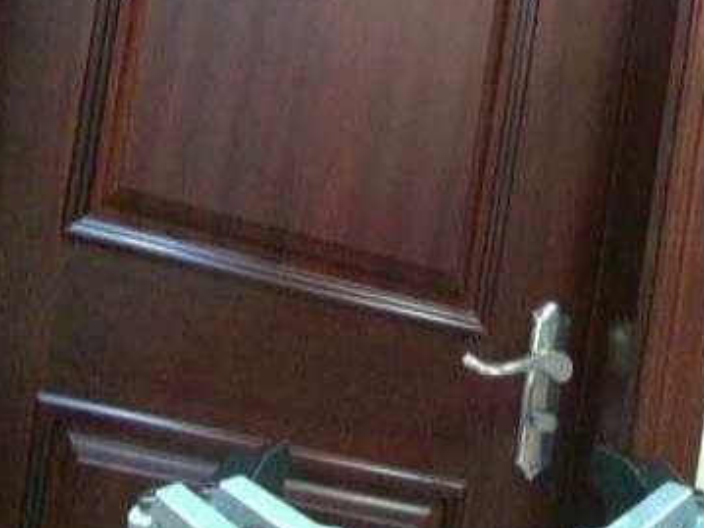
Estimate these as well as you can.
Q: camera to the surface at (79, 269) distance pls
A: About 0.658 meters.
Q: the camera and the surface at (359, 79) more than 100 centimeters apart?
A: No.
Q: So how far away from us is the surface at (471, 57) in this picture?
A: About 0.678 meters.
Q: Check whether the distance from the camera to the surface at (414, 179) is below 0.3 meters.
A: No.
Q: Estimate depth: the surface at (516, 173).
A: About 0.684 meters.
